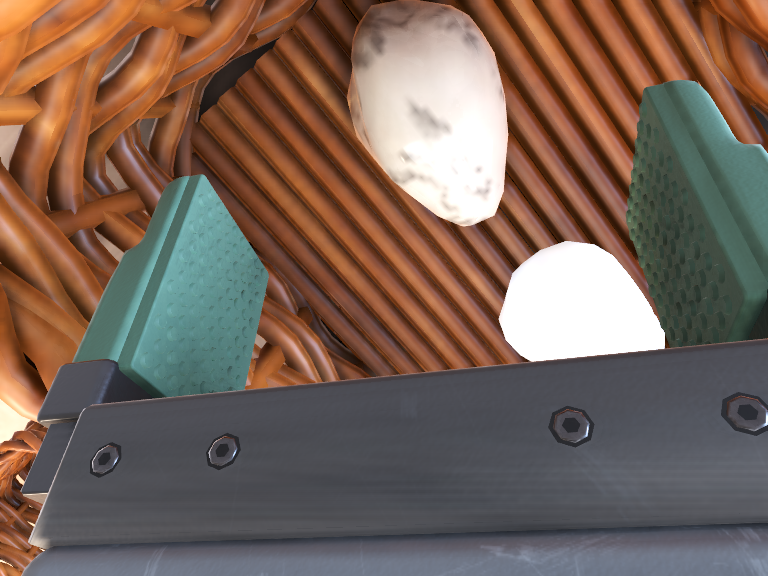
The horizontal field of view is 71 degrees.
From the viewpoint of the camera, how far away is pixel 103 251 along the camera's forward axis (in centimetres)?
19.5

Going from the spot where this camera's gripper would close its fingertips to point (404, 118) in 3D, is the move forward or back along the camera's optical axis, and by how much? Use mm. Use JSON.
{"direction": "forward", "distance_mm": 56}

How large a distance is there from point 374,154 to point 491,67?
5.3 cm

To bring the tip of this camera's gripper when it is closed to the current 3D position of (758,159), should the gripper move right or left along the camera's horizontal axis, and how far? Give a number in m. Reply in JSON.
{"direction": "right", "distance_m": 0.051}

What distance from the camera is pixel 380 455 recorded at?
2.52 inches

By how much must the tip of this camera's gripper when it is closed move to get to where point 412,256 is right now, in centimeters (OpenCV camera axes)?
(0.5, 0.7, 12.8)

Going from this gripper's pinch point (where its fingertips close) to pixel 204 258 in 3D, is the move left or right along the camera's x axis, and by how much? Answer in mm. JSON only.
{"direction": "left", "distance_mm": 49}

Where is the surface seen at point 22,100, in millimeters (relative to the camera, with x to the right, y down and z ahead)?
(-105, -54, 156)

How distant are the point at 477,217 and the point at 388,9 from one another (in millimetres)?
82

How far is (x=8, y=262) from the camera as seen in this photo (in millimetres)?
161

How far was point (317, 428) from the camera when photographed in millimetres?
68

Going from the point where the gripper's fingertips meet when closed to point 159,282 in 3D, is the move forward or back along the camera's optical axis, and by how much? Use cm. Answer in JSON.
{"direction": "back", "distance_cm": 2.5}

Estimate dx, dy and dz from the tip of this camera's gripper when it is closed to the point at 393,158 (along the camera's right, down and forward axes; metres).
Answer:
(-0.005, -0.025, 0.066)

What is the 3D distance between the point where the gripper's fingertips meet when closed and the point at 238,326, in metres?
0.054

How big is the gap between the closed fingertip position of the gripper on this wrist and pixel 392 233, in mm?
123

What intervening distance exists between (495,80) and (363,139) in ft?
0.179

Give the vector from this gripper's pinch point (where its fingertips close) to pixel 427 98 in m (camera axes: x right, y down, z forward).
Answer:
(0.006, -0.042, 0.053)

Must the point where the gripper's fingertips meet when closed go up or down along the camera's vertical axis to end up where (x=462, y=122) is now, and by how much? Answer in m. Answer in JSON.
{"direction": "up", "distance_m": 0.035}

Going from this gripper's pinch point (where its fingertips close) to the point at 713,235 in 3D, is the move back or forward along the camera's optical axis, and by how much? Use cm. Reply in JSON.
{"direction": "back", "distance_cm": 4.9}

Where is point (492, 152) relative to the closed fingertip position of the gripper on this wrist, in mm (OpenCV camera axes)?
(30, -27, 66)
